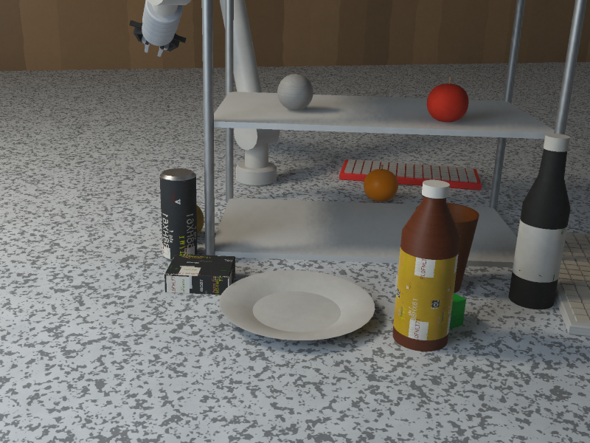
[INFO] distance from camera to the can at column 178, row 212: 100.0 centimetres
[INFO] distance from camera to the bottle at column 542, row 230: 88.1 centimetres
[INFO] distance from camera to the plate at column 296, row 305: 89.8 centimetres
[INFO] distance from camera to the spot at column 211, row 305: 89.9 centimetres
[INFO] distance from camera to the ball at column 295, row 91: 104.7 centimetres
[INFO] distance from camera to the spot at column 211, row 252: 104.5 centimetres
